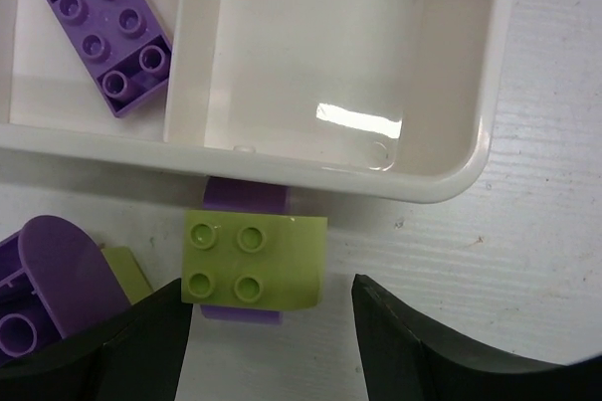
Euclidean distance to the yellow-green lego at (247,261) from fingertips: 2.5 centimeters
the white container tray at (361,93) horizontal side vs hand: right
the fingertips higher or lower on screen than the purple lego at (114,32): lower
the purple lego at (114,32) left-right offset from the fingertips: 5.6 centimeters to the left
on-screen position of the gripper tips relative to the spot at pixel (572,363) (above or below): above
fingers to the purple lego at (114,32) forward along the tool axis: 6.4 centimeters
